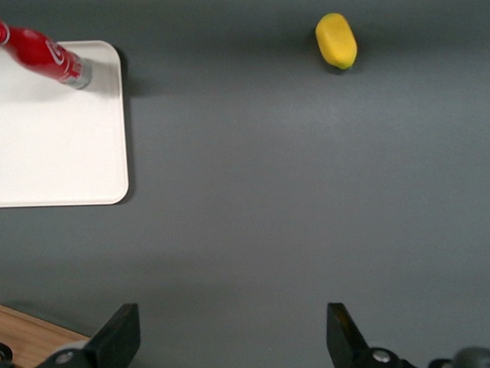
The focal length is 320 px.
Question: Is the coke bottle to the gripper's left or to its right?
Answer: left

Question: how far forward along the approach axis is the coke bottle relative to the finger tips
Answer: about 28.1 cm

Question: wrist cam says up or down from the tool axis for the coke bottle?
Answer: up

